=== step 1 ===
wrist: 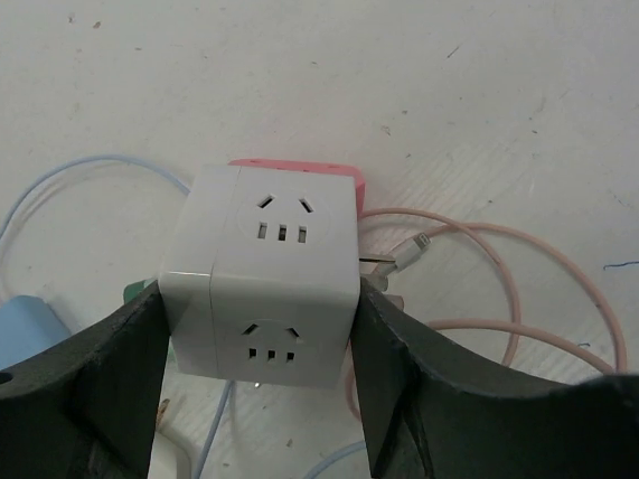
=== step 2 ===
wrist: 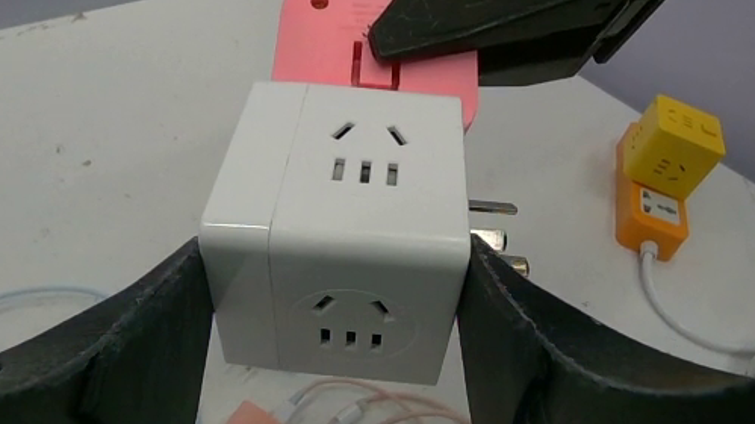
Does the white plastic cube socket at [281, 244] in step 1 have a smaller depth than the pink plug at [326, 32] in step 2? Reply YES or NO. YES.
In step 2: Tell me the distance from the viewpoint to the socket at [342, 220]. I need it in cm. 12.6cm.
